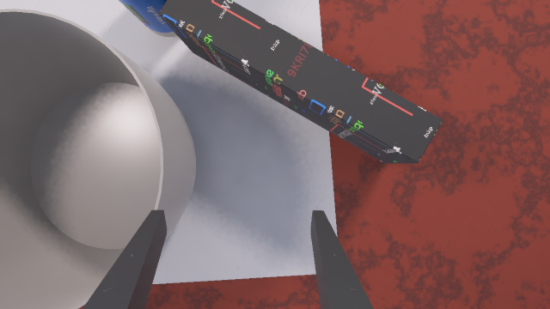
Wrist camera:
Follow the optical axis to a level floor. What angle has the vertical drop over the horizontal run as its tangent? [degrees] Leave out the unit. 87
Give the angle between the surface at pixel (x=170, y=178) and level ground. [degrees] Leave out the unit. 90
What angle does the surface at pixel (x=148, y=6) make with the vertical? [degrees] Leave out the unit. 0
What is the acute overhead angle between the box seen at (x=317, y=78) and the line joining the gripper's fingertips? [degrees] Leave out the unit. 30
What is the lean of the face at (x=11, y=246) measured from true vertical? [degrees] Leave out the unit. 8
